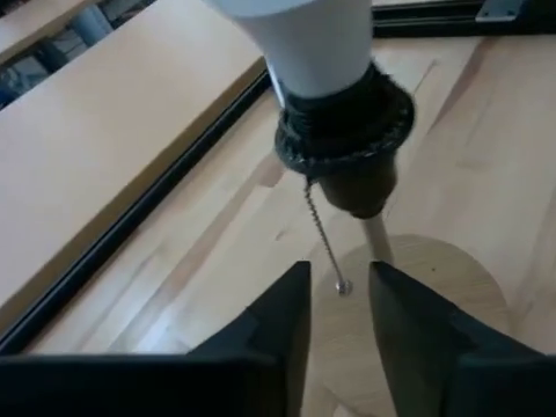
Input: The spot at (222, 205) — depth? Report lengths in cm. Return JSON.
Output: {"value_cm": 46.5}
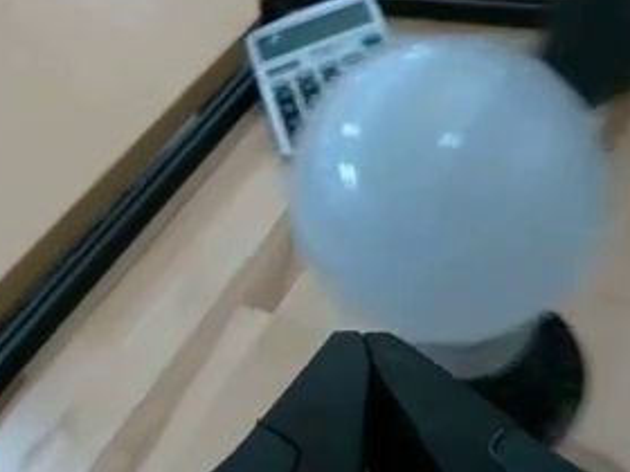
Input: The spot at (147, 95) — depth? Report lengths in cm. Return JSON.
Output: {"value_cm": 71.4}
